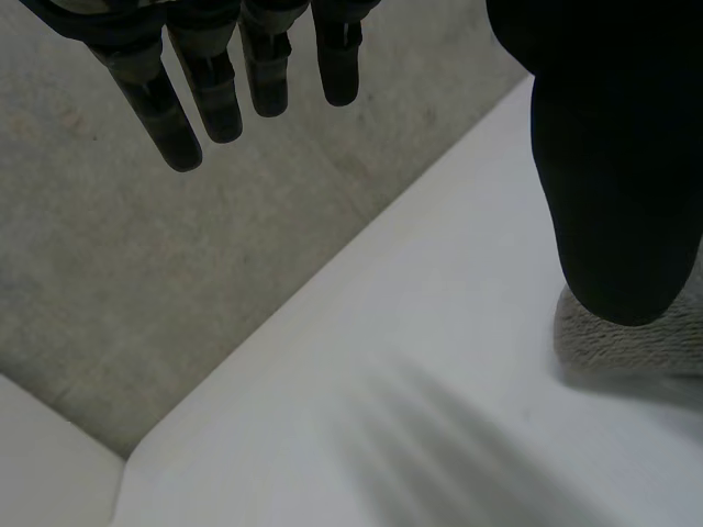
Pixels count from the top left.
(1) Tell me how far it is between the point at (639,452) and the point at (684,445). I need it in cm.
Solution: around 2.0 centimetres
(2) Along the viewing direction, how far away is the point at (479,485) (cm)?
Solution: around 25.6 centimetres
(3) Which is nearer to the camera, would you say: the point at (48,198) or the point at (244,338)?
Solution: the point at (48,198)
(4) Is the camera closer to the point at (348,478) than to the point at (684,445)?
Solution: no
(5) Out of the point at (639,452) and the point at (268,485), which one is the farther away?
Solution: the point at (268,485)
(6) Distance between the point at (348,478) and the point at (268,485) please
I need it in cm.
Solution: around 9.7 centimetres
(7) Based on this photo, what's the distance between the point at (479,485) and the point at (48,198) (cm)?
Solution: around 65.0 centimetres
